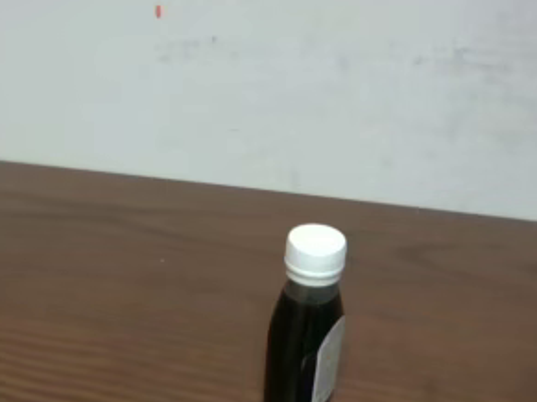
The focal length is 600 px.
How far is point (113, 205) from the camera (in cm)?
58.4
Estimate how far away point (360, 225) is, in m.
0.567
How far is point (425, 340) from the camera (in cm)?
41.9
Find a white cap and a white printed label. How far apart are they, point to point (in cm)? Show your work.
White cap: at (318, 244), depth ≈ 29.5 cm
White printed label: at (329, 349), depth ≈ 32.1 cm
Offset in the image plane ≈ 5.5 cm
Depth offset = 32.1 − 29.5 = 2.6 cm
Straight-line distance = √(offset in the image plane² + depth offset²) = √(5.5² + 2.6²) = 6.1 cm
